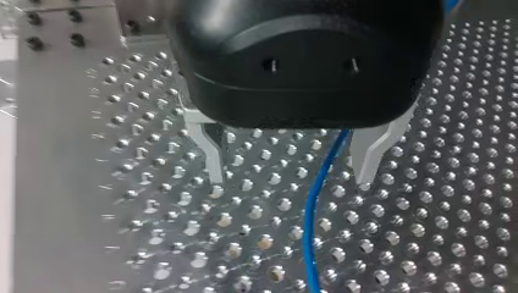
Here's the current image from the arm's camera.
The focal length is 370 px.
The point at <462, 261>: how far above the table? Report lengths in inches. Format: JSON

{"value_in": 0.0}

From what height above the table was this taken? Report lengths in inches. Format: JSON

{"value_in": 8.2}

